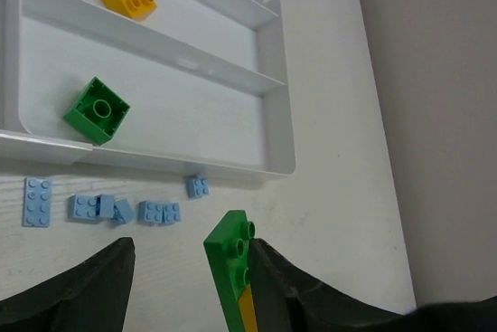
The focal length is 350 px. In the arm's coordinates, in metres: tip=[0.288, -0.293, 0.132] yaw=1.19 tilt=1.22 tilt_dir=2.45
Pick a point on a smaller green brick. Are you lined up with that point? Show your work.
Smaller green brick: pixel (98, 111)
Where the gripper would land if lowered straight down: (82, 260)
Gap right in the image ≈ -0.004 m
Gap up in the image ≈ 0.103 m
Image right, in the arm's axes = (cos(yaw), sin(yaw)) = (cos(1.19), sin(1.19)) = (0.372, 0.928)
Image up, in the arm's axes = (-sin(yaw), cos(yaw)) = (-0.928, 0.372)
Move = gap right * image right + gap up * image up = -0.004 * (0.372, 0.928) + 0.103 * (-0.928, 0.372) = (-0.097, 0.035) m
Target = tip + move = (0.288, -0.293) + (-0.097, 0.035) = (0.191, -0.258) m
Length of the move = sqrt((-0.097)^2 + 0.035^2) = 0.103 m
Lined up (within 0.02 m)? 0.103 >= 0.02, so no
